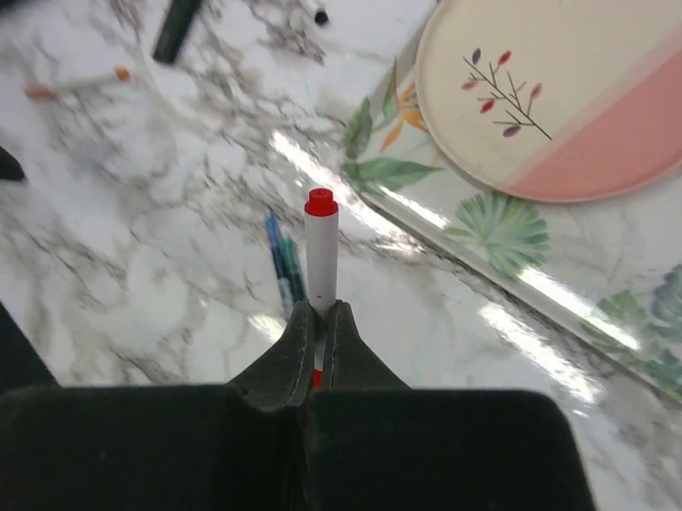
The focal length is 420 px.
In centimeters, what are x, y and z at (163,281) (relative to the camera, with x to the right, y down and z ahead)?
(-16.0, 2.1, 36.9)

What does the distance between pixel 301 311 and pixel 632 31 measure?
318 mm

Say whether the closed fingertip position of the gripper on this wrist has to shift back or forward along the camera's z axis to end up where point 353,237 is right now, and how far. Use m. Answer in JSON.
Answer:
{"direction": "forward", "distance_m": 0.184}

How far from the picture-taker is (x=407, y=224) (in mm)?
306

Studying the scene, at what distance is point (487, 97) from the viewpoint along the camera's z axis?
30.9 centimetres

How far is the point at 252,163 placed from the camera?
36.5cm

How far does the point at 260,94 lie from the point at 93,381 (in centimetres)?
29.8

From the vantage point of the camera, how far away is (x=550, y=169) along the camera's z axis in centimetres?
28.9

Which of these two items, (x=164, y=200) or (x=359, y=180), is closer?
(x=359, y=180)

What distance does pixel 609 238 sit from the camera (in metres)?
0.282

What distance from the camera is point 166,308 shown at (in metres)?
0.365

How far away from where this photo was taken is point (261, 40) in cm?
38.2

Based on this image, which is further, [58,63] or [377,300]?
[58,63]

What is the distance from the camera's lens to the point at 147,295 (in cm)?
37.1

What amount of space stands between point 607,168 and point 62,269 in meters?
0.470

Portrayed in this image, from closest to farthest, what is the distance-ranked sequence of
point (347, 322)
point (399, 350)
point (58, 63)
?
1. point (347, 322)
2. point (399, 350)
3. point (58, 63)

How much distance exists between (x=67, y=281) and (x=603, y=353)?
455 millimetres

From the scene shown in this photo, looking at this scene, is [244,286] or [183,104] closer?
[244,286]

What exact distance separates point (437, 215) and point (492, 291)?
0.224 ft

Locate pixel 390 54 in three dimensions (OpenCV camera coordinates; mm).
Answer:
(39, -170, 349)

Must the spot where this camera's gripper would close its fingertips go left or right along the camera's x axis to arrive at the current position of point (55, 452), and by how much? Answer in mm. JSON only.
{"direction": "left", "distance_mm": 16}

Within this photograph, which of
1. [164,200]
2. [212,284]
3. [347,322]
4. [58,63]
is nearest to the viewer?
[347,322]

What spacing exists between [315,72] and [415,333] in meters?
0.237

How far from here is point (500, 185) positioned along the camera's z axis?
0.963 ft

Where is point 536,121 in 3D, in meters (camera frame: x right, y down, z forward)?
(0.138, -0.097, 0.297)

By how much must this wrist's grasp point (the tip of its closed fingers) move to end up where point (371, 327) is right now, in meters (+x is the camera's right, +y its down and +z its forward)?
(0.027, 0.033, 0.170)

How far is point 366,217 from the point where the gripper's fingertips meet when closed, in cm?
19.2
